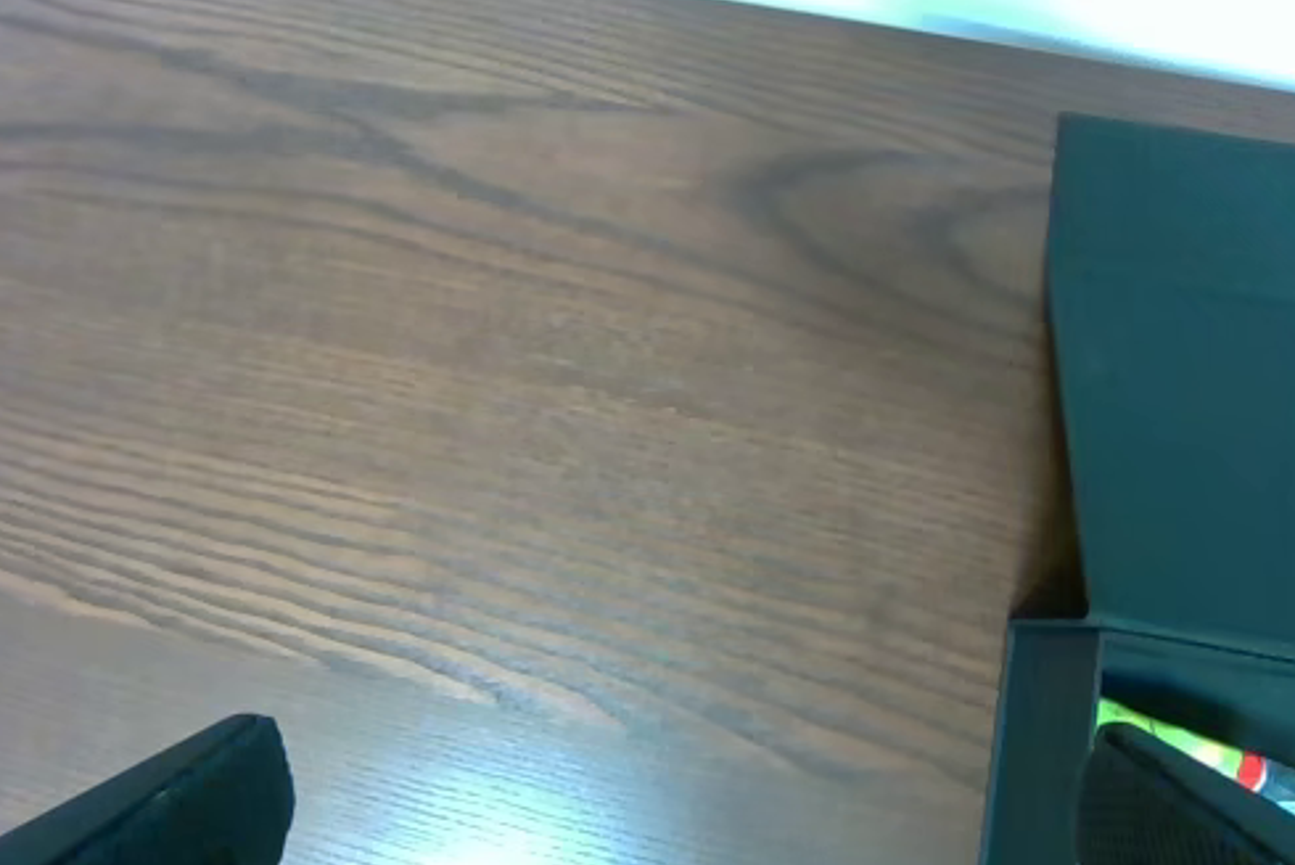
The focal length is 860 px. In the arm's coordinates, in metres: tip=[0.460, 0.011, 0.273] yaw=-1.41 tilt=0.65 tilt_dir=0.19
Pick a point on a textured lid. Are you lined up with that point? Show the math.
Textured lid: pixel (1288, 371)
Where the gripper would land if lowered vertically: (681, 665)
Error right in the image ≈ 0.258 m
Error up in the image ≈ 0.125 m
Image right, in the arm's axes = (cos(yaw), sin(yaw)) = (cos(-1.41), sin(-1.41)) = (0.160, -0.987)
Image up, in the arm's axes = (-sin(yaw), cos(yaw)) = (0.987, 0.160)
Move = error right × image right + error up × image up = 0.258 × (0.160, -0.987) + 0.125 × (0.987, 0.160) = (0.165, -0.235) m
Goal = tip + move = (0.460, 0.011) + (0.165, -0.235) = (0.625, -0.224) m
Distance to move = √(0.165² + (-0.235)²) = 0.287 m
Lined up (within 0.02 m)? 0.287 ≥ 0.02, so no
